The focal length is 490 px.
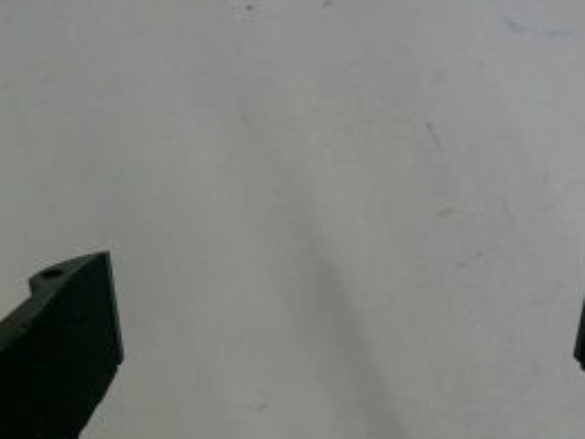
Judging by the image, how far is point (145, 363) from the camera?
0.24 m

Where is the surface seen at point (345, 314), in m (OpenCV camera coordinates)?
(0.026, 0.046, 0.236)

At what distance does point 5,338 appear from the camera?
0.07m

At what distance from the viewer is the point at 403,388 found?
0.23 meters

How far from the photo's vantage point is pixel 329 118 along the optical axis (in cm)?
25.3

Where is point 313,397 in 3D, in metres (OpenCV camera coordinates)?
(0.010, 0.085, 0.230)

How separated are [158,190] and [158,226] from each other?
1.9 cm

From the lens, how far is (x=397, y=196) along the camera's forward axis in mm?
245

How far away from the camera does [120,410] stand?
0.762ft

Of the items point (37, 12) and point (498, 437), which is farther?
point (37, 12)

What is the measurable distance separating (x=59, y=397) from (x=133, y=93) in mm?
209

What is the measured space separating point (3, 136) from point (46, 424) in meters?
0.23

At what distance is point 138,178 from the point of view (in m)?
0.25

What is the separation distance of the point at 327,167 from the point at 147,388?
0.14 metres

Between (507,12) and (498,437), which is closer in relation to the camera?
(498,437)

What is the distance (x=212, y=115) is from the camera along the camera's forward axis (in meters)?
0.26

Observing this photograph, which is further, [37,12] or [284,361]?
[37,12]

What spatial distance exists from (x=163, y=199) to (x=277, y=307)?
0.261 ft

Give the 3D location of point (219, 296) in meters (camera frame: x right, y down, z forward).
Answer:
(-0.036, 0.038, 0.240)

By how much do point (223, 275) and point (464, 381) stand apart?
127 mm

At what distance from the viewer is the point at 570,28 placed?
257 mm
